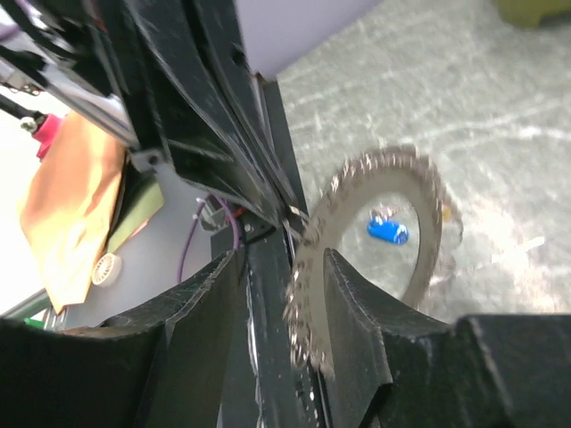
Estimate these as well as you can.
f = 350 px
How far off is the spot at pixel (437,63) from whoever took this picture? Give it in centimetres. 47.3 cm.
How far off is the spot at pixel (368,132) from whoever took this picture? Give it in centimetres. 48.1 cm.
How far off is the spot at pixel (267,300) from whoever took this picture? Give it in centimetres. 43.4 cm.
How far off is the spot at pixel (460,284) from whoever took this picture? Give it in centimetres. 32.5 cm.
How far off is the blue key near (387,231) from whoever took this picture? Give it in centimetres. 38.7 cm.
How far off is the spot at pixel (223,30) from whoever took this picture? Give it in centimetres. 16.4 cm.
